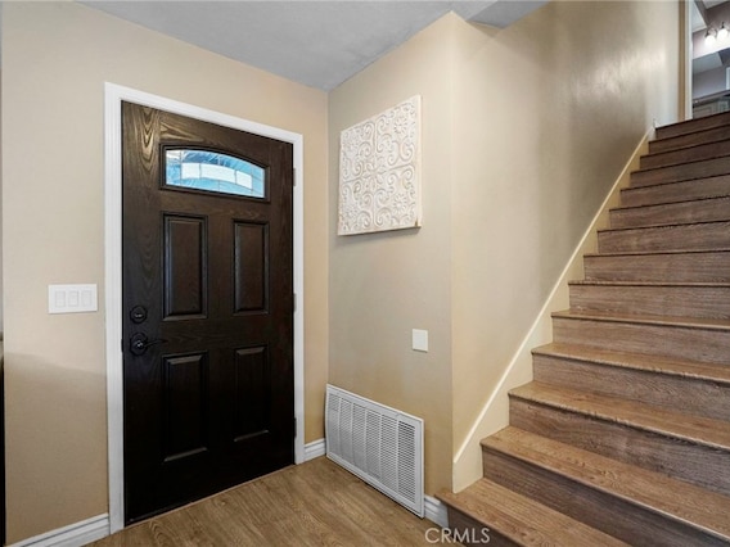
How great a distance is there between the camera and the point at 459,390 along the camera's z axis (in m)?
1.81

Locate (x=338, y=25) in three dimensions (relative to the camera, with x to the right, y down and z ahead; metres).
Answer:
(-0.13, -1.26, 1.90)

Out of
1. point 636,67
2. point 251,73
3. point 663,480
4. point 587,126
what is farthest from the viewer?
point 636,67

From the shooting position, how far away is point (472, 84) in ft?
6.06

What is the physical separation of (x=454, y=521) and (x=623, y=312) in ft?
5.21

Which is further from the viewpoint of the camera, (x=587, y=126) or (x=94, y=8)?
(x=587, y=126)

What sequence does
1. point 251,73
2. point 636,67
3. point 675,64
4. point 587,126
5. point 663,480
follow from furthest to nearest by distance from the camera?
point 675,64, point 636,67, point 587,126, point 251,73, point 663,480

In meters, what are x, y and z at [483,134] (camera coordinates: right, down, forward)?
(0.61, -0.72, 1.91)

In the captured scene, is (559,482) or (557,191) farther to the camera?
(557,191)

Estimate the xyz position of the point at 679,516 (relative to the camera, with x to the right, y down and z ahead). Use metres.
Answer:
(1.08, 0.83, 1.26)

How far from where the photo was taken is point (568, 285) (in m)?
2.50

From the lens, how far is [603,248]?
2.77 m

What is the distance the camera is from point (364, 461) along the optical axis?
7.13ft

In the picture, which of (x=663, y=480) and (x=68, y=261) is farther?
(x=68, y=261)

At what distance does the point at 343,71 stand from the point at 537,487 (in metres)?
2.47

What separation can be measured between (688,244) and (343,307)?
227 cm

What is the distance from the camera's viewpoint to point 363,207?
2218 millimetres

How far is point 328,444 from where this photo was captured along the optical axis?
98.1 inches

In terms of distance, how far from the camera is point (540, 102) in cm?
225

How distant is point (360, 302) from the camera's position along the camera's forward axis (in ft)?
7.63

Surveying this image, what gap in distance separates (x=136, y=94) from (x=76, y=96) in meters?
0.25

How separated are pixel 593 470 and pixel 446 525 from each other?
0.70 m

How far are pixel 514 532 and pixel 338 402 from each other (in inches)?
47.7
